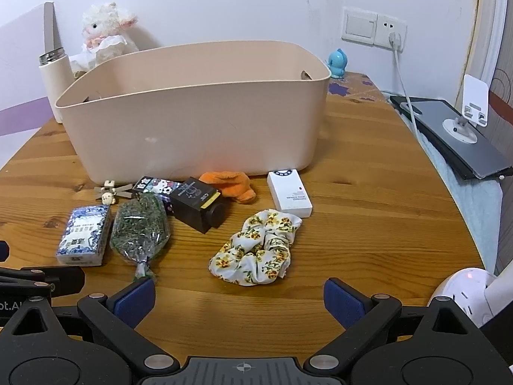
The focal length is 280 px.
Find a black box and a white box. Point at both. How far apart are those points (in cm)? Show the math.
Black box: at (198, 203), depth ≈ 24.4 cm
White box: at (287, 190), depth ≈ 27.9 cm
Offset across the image ≈ 8.5 cm
Depth offset = 27.9 - 24.4 = 3.5 cm
Total distance = sqrt(offset across the image^2 + depth offset^2) = sqrt(8.5^2 + 3.5^2) = 9.2 cm
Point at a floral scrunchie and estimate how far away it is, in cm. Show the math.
Position in the image: (256, 256)
Opposite edges: (229, 239), (290, 256)
Size in the image = sqrt((290 - 229)^2 + (256 - 239)^2) = 63 px
Actual size ≈ 5.3 cm
Distance = focal length * actual size / size in the image = 280 * 5.3 / 63 = 23.6 cm
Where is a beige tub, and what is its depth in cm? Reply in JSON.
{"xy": [177, 112], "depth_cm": 23.4}
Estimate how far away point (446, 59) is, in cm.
53.6
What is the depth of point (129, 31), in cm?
57.4
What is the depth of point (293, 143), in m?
0.28
